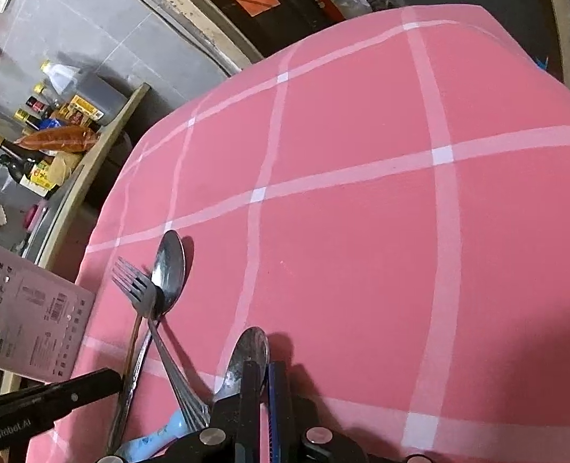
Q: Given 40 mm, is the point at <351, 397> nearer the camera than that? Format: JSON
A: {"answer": false}
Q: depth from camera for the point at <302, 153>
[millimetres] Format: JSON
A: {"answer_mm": 177}
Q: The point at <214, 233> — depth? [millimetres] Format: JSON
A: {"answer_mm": 200}
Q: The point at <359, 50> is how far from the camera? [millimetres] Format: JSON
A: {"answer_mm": 186}
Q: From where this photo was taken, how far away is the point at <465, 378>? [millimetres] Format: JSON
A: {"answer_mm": 76}
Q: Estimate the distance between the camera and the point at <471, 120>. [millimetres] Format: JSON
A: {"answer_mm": 119}
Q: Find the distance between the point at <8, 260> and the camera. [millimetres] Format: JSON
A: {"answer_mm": 217}
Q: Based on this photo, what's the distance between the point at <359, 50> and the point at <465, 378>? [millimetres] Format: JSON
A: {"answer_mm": 191}
